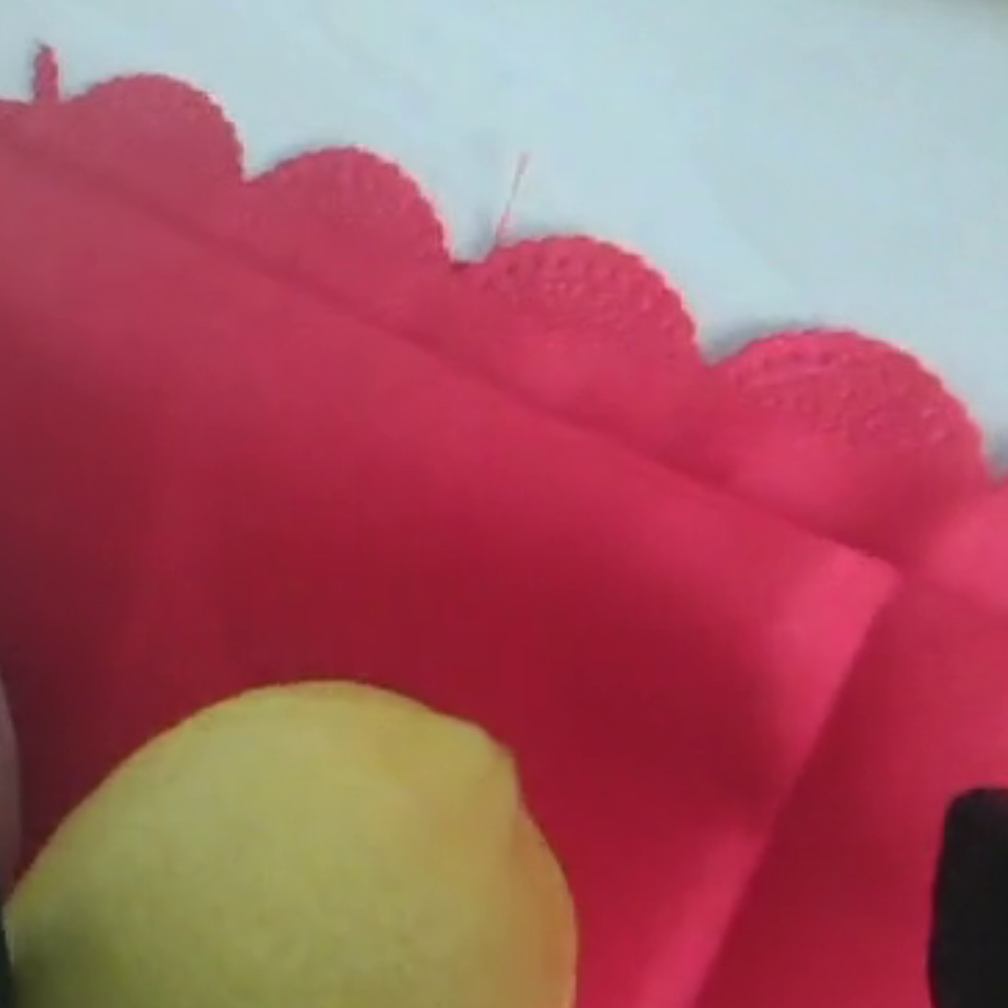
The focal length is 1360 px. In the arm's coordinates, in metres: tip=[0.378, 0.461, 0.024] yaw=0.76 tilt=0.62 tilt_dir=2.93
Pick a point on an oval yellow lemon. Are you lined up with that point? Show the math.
Oval yellow lemon: pixel (275, 978)
Spot straight below the gripper: (474, 903)
Error right in the picture ≈ -0.013 m
Error up in the picture ≈ -0.005 m
Picture right, in the arm's axes = (cos(yaw), sin(yaw)) = (cos(0.76), sin(0.76)) = (0.725, 0.689)
Picture up, in the arm's axes = (-sin(yaw), cos(yaw)) = (-0.689, 0.725)
Move = error right × picture right + error up × picture up = -0.013 × (0.725, 0.689) + (-0.005) × (-0.689, 0.725) = (-0.006, -0.013) m
New position = tip + move = (0.378, 0.461) + (-0.006, -0.013) = (0.372, 0.448) m
Distance to move = √((-0.006)² + (-0.013)²) = 0.014 m
Lined up (within 0.02 m)? 0.014 < 0.02, so yes
